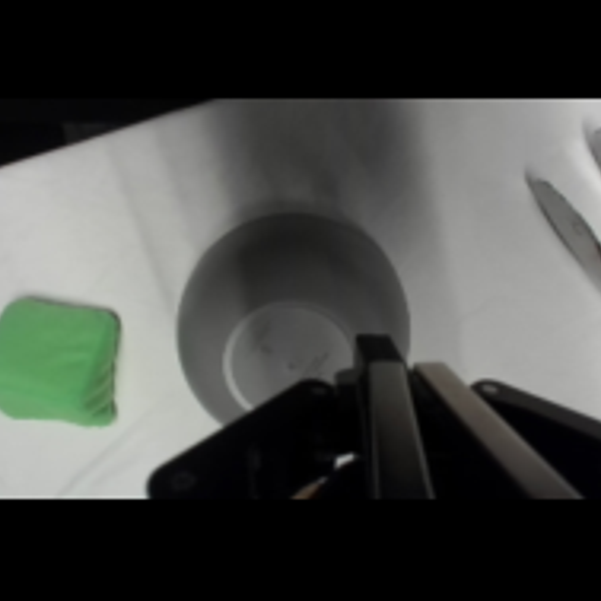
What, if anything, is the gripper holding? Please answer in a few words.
Nothing that can be seen

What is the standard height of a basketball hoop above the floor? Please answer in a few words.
Ten feet (about 3.05 metres)

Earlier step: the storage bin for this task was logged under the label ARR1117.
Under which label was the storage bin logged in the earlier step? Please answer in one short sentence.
The storage bin was logged under the label ARR1117.

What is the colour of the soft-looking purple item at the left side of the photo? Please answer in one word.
Green

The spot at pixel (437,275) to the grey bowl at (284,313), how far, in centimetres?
13.0

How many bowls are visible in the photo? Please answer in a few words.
One bowl

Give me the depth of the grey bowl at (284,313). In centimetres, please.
22.4

